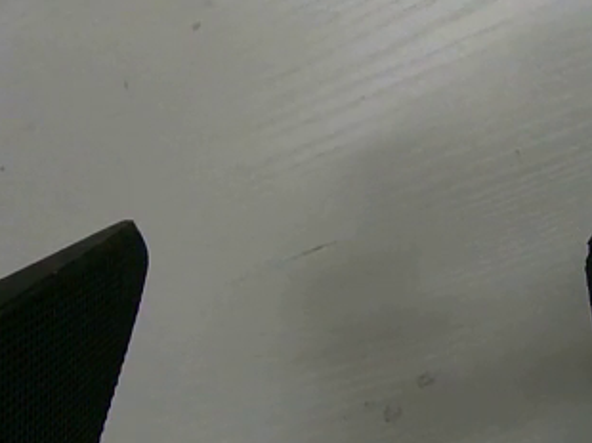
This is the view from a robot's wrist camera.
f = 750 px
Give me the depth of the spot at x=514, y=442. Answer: It's about 22.2 cm away.
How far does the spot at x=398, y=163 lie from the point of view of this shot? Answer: That's 21.6 cm.
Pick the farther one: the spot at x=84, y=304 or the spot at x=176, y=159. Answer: It would be the spot at x=176, y=159.
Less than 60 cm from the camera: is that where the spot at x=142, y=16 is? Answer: Yes.
